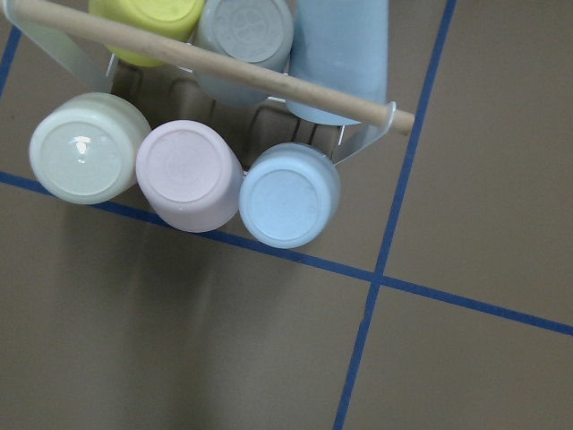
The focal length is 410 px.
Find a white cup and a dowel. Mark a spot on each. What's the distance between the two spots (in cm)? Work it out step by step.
White cup: at (84, 147), depth: about 23.8 cm
Dowel: at (81, 24), depth: about 21.8 cm
Offset in the image plane: about 6.2 cm
Depth offset = 23.8 - 21.8 = 2.0 cm
Distance = sqrt(offset in the image plane^2 + depth offset^2) = sqrt(6.2^2 + 2.0^2) = 6.5 cm
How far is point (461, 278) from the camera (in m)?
0.419
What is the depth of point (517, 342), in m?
0.422
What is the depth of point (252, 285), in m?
0.405
